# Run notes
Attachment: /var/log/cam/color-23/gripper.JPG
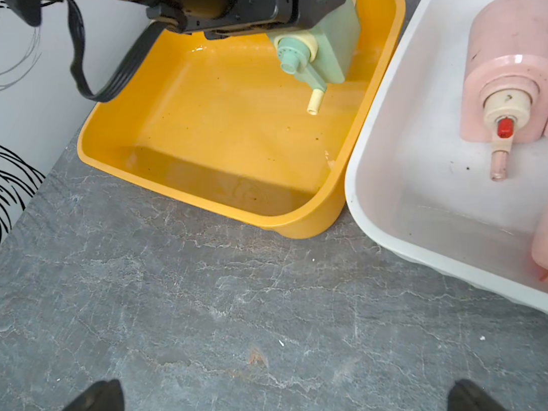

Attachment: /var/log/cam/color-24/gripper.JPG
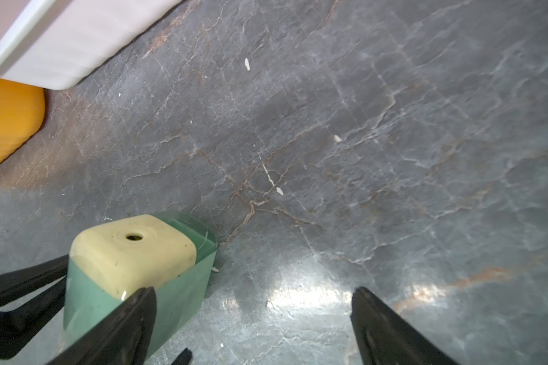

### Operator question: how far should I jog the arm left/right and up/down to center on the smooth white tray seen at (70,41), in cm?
Left: 14.9 centimetres, up: 10.9 centimetres.

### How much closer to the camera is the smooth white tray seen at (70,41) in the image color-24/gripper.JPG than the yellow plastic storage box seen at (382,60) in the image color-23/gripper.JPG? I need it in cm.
10.7 centimetres.

